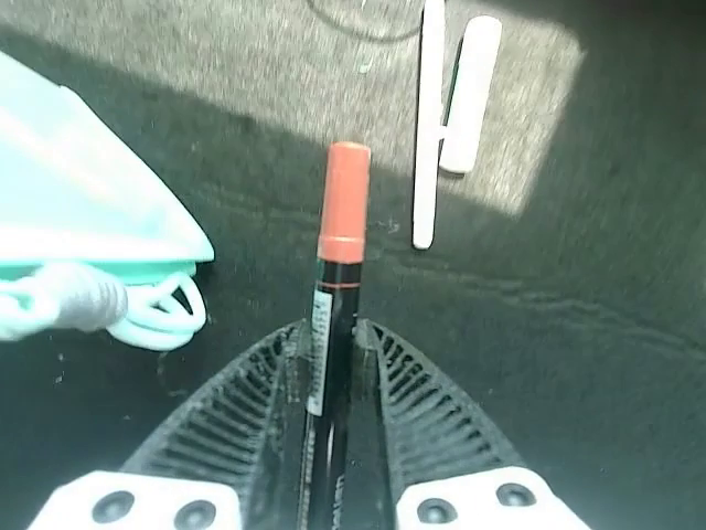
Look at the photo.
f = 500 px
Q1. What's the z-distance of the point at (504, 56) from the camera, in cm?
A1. 31.4

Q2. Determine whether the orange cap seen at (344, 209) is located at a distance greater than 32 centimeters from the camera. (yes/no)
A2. no

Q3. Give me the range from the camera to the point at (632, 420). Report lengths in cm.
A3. 30.6

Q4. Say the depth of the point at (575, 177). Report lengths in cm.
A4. 31.3

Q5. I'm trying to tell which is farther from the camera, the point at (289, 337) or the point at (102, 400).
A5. point at (102, 400)

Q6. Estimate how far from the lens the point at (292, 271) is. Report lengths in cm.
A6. 29.5

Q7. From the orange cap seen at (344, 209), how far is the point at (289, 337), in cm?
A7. 3.7

